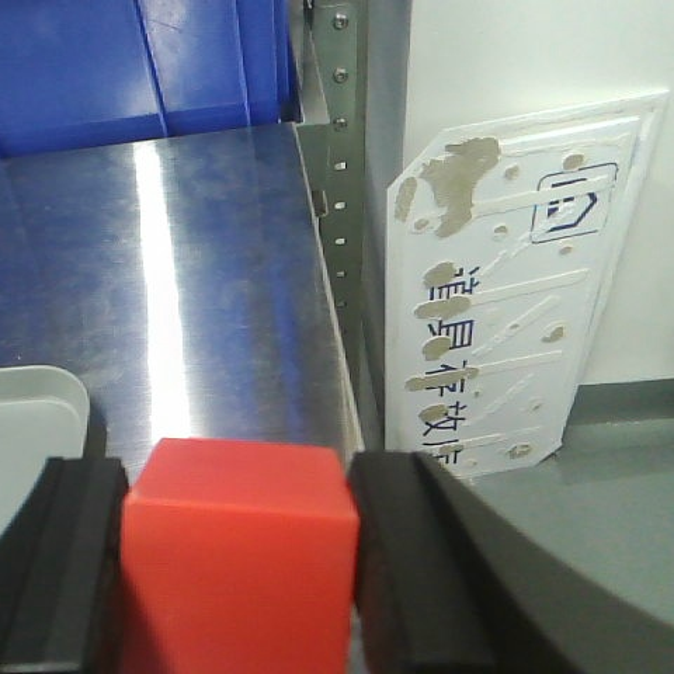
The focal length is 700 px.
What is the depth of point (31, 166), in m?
0.532
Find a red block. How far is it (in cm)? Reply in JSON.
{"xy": [238, 520], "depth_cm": 9.7}
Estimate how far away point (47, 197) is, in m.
0.501
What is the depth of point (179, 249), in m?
0.440
